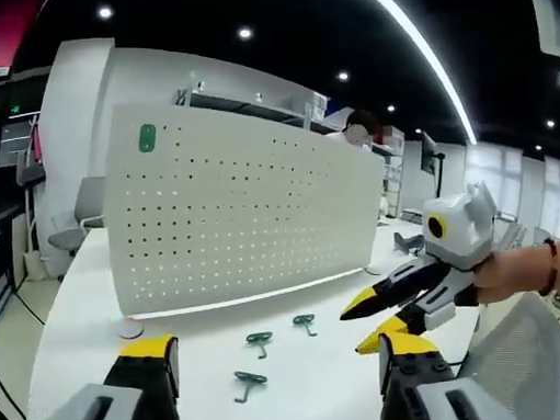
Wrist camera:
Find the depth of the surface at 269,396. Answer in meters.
approx. 0.226m
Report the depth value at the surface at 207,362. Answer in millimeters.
approx. 272mm
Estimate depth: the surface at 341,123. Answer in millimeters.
approx. 4087mm
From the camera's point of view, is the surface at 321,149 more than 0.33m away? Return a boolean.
true
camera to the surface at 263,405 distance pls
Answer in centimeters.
approx. 21.0cm
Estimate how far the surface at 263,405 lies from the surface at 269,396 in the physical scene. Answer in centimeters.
approx. 1.7cm
